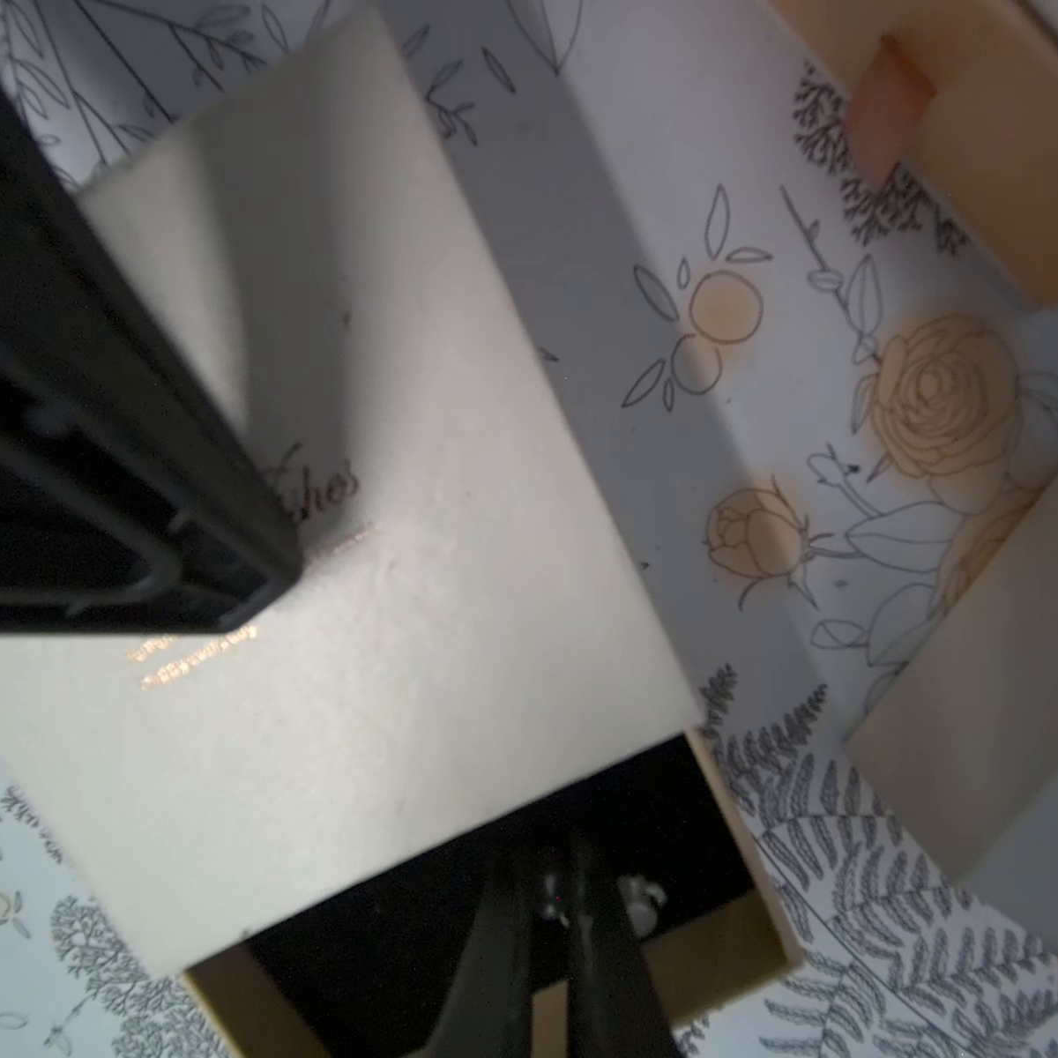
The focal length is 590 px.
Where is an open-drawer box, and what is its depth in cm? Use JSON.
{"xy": [238, 769], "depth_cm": 8.4}
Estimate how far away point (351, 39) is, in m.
0.067
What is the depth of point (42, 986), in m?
0.134
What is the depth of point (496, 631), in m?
0.079
